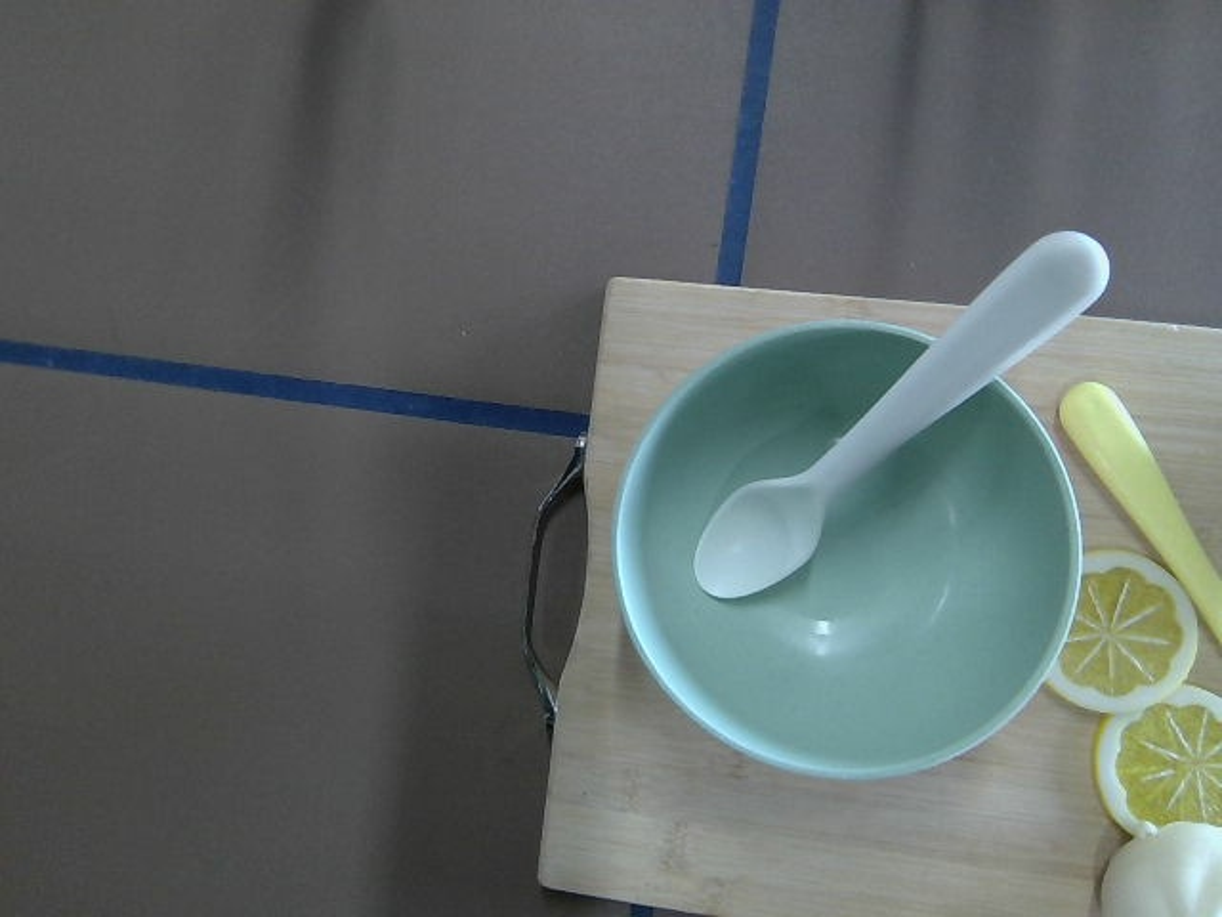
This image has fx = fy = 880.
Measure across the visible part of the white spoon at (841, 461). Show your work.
Actual size ≈ 16.0 cm
Edge pixels: (702, 588), (1089, 238)
Size in the image = √((1089 - 702)² + (588 - 238)²) = 522 px
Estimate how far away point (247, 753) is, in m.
0.37
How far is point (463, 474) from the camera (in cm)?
36.4
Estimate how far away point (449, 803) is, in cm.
35.9
